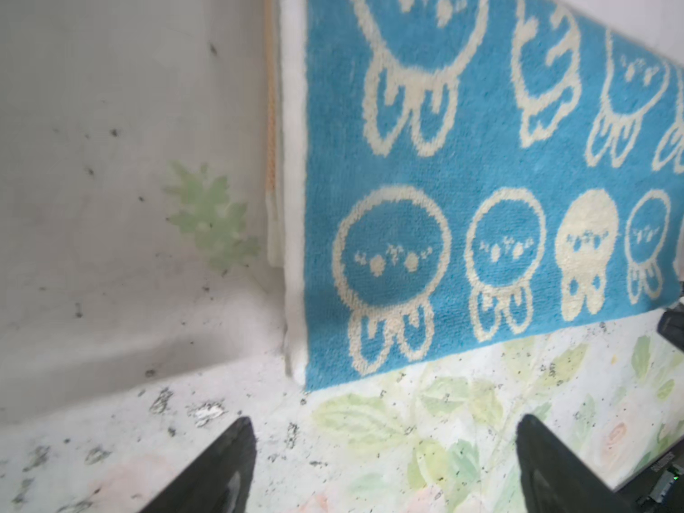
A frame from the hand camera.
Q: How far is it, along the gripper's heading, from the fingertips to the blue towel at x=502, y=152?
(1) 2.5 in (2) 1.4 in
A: (1)
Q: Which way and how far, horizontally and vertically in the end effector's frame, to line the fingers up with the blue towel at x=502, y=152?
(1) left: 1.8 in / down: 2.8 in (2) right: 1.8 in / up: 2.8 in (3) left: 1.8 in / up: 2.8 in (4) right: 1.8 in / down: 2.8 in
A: (2)
